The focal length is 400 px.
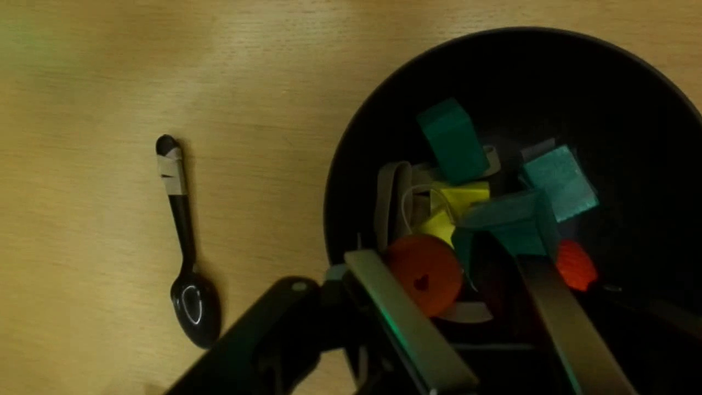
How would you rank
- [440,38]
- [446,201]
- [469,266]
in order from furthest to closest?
1. [440,38]
2. [446,201]
3. [469,266]

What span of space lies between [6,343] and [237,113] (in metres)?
0.283

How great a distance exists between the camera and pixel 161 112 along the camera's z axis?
0.303 m

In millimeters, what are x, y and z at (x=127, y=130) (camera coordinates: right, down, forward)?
(-174, -53, 310)

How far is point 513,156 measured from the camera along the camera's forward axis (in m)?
0.238

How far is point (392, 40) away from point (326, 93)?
5.5 cm

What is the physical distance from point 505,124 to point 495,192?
4.0 cm

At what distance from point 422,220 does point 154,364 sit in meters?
0.232

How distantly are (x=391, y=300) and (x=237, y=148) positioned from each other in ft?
0.708

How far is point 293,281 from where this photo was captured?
0.116m

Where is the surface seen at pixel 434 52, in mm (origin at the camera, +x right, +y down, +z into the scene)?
(37, -67, 183)

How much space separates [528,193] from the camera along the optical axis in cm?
19.6

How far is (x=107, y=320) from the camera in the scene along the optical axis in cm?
31.4

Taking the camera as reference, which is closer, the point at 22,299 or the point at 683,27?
the point at 683,27

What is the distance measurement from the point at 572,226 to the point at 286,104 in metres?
0.196

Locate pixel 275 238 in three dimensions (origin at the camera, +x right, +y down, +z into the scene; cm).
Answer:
(-5.4, 2.7, 28.0)

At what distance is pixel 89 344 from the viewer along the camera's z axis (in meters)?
0.319

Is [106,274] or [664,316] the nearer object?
[664,316]

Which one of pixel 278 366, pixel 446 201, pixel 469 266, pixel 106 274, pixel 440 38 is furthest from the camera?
pixel 106 274

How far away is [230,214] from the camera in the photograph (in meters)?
0.289

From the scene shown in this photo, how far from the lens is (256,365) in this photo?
8.4cm

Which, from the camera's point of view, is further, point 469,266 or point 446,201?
point 446,201

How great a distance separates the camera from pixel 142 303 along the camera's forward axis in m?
0.306
